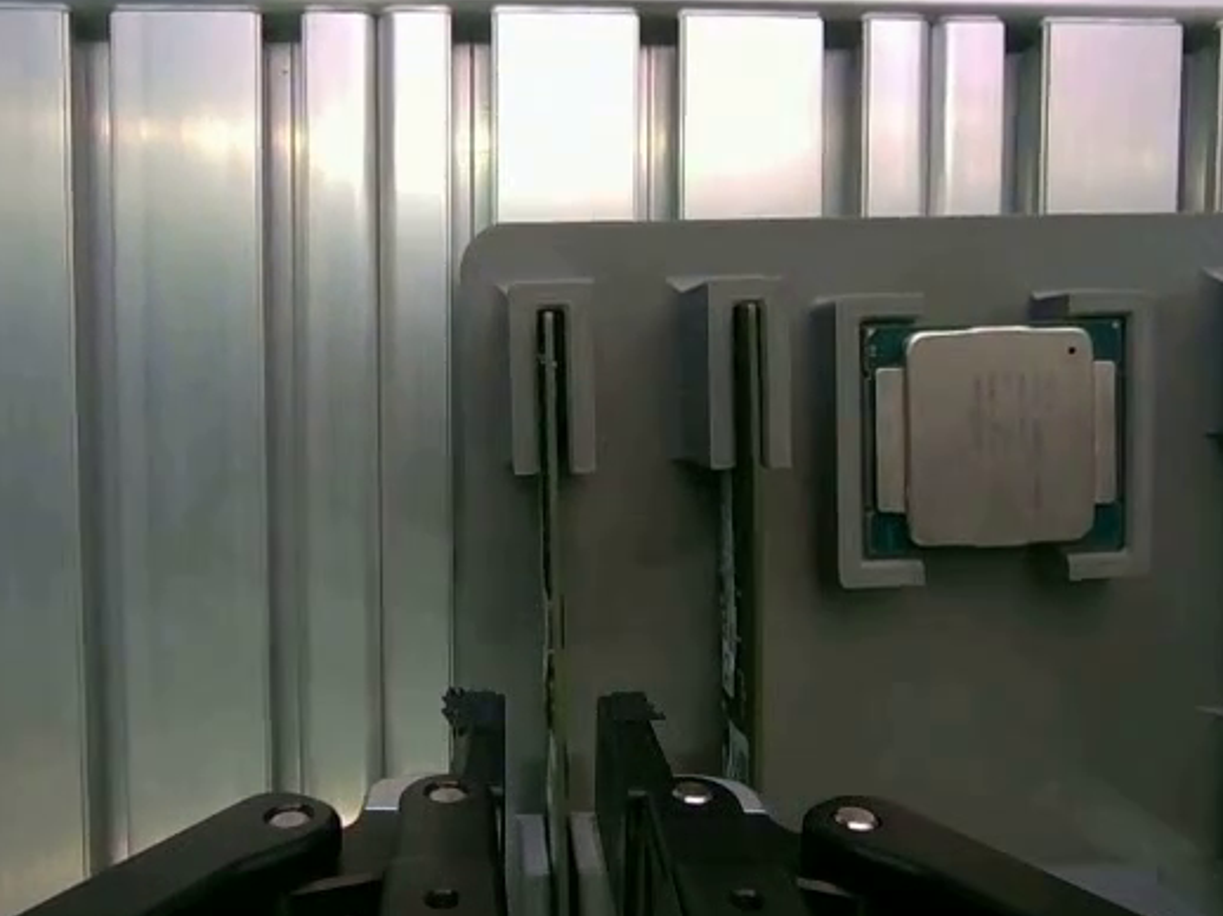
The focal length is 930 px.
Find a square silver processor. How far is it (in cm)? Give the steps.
Pixel: (1002, 435)
Endpoints: (1001, 326), (1001, 546)
Size in the image = 546 - 326 = 220 px
Real size ≈ 4.3 cm
Depth = focal length * real size / size in the image = 930 * 4.3 / 220 = 18.2 cm
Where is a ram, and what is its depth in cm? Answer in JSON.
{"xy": [548, 534], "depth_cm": 17.9}
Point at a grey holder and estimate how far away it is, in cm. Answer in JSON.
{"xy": [985, 725], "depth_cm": 19.8}
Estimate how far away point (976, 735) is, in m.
0.198
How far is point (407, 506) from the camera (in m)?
0.200
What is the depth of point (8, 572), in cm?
19.7
